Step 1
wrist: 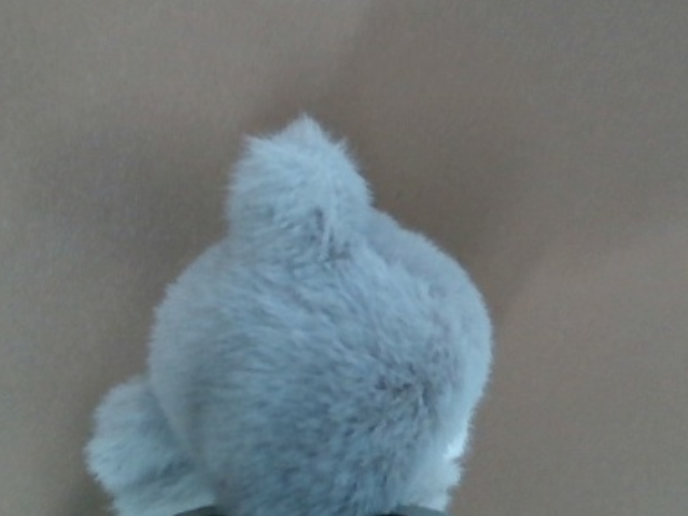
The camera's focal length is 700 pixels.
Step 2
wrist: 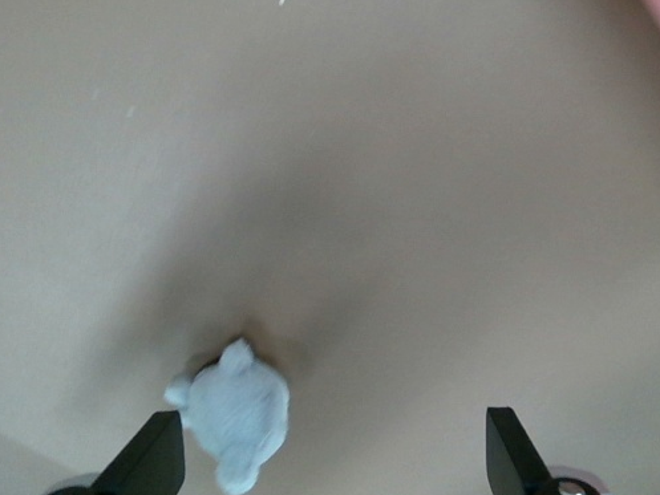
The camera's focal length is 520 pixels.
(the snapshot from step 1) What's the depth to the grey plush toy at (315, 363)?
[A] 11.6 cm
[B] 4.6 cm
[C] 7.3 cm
A

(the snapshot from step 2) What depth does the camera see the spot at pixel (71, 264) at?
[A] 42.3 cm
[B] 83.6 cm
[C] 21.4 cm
A

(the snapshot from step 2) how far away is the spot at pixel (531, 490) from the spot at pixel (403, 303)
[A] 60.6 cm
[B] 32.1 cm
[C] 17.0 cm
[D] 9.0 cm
B

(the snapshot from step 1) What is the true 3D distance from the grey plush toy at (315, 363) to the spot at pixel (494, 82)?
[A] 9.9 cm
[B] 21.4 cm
A

